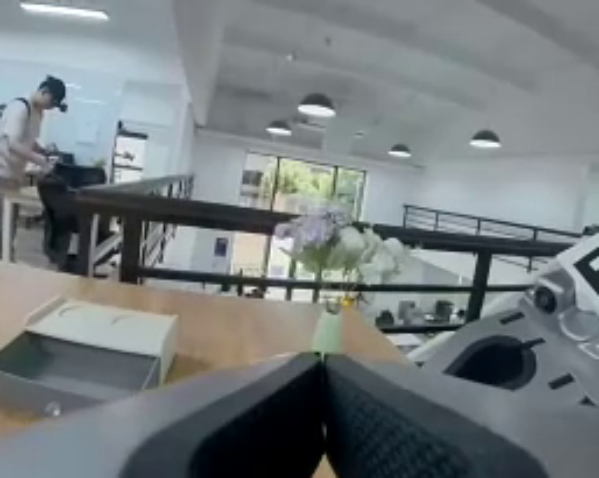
Q: Measure pixel x=590, y=33 to pixel x=416, y=113, straight line. (in centimetres) A rough figure will do.
A: Approximately 312 cm.
Q: Measure pixel x=350, y=271 to pixel x=301, y=220, straight line. (in centimetres) A rough figure will do.
A: Approximately 15 cm.
Q: Measure pixel x=483, y=52 to pixel x=406, y=3, straight line. (in centimetres) A rough figure will do.
A: Approximately 158 cm.
Q: Next: pixel x=5, y=204 or pixel x=483, y=52, which is closer to the camera?
A: That's pixel x=5, y=204.
Q: Looking at this photo, what's the depth of pixel x=301, y=220, in centimetres? A rough figure will do.
A: Roughly 76 cm from the viewpoint.
Q: Are the camera and pixel x=590, y=33 more than 600 cm apart? Write 1 for yes and 0 for no.
A: 0
Q: Need depth of pixel x=350, y=271 from the camera. (in centimetres) A rough figure will do.
A: 70 cm.
